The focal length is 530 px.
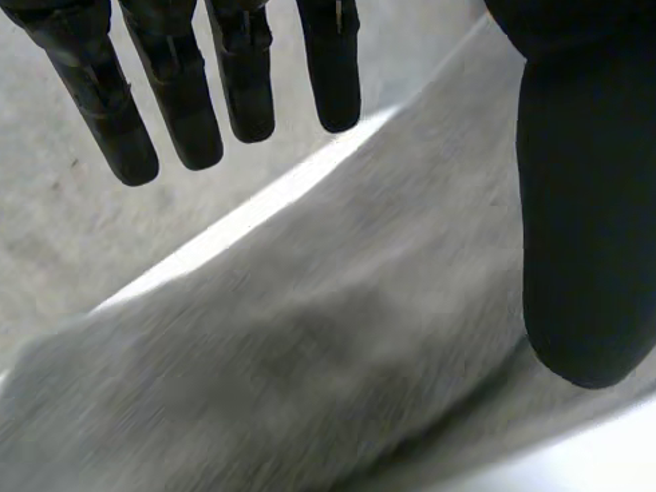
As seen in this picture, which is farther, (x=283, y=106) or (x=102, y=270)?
(x=283, y=106)

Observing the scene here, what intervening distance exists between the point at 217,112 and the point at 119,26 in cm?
17.2

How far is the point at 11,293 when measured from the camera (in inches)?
24.63

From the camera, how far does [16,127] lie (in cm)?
63.9

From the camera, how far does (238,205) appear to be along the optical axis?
82.9cm

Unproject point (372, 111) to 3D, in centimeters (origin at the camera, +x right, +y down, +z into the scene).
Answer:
(8.7, -26.0, 103.2)

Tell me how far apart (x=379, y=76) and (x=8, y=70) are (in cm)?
64.4

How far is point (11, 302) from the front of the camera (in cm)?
62.5

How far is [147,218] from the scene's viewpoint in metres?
0.74

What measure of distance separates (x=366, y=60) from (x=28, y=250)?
684 millimetres

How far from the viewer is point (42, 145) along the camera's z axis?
0.66 meters

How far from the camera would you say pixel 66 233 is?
26.30 inches

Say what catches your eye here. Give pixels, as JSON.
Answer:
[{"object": "towel", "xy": [284, 392]}]

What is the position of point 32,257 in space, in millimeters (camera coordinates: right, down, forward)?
(-359, 14, 642)

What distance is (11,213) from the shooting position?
631 millimetres

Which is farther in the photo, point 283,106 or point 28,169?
point 283,106

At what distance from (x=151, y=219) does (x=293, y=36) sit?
1.340 ft
